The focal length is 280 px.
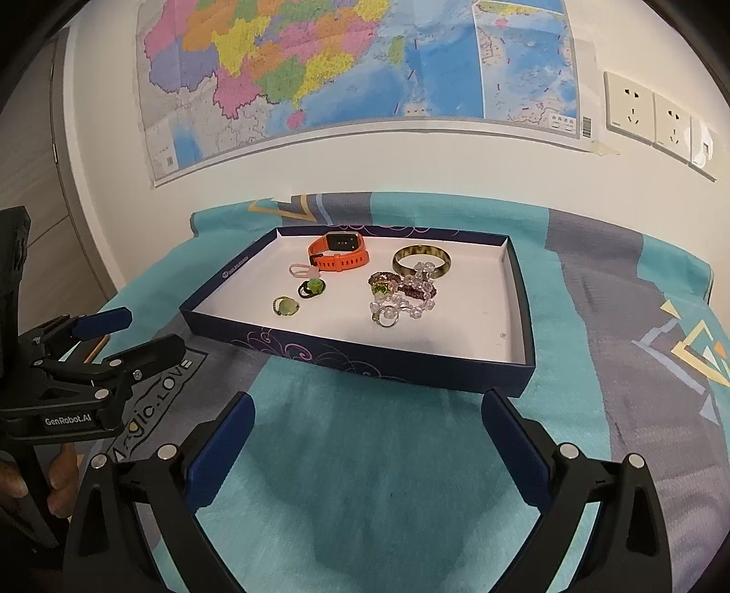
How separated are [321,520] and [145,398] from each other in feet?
0.614

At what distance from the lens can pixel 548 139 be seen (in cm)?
25.0

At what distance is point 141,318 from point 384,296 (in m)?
0.319

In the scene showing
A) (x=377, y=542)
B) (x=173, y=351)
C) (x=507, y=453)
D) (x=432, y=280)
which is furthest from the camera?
(x=432, y=280)

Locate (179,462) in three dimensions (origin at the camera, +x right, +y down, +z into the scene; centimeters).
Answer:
(-5.4, 4.2, 5.9)

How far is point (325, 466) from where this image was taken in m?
0.140

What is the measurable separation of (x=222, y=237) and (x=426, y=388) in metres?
0.471

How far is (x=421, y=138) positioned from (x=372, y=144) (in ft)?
0.237

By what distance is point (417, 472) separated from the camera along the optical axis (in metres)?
0.132

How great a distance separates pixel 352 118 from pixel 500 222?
0.254m

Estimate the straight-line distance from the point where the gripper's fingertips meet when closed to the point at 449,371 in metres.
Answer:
0.056

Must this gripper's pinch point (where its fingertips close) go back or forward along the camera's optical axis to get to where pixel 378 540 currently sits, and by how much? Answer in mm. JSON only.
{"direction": "back", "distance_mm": 25}

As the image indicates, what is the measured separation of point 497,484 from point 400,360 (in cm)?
9.3

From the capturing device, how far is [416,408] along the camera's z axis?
16.4 cm

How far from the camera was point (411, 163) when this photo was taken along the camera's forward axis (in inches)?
13.60

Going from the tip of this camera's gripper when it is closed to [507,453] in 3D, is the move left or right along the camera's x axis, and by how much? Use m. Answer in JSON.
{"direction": "right", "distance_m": 0.048}

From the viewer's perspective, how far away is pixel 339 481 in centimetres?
13.2

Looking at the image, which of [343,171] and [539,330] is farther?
[343,171]

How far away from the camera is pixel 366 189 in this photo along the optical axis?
1.287 ft

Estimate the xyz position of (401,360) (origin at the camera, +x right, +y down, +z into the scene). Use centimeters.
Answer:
(2.1, 2.7, 16.5)

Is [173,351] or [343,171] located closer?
[173,351]

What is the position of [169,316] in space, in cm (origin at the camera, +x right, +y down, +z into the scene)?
(-23.7, 0.1, 27.7)

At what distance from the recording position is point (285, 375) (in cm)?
19.6

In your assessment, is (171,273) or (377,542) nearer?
(377,542)

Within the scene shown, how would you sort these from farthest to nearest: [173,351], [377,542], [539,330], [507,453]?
[539,330]
[173,351]
[377,542]
[507,453]

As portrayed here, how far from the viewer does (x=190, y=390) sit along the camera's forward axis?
0.190 m

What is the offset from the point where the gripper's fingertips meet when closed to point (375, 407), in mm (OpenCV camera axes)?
(4, 21, 39)
